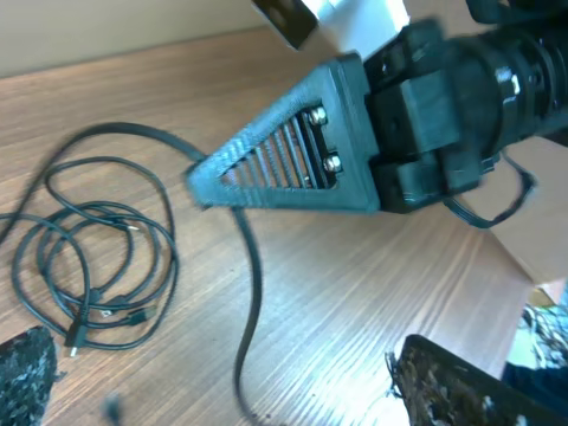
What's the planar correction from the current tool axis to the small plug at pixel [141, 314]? Aligning the claw with the small plug at pixel [141, 314] in gripper coordinates takes 10.0 cm left and 21.3 cm down.
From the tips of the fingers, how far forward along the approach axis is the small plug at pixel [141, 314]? I'd say 26.0 cm.
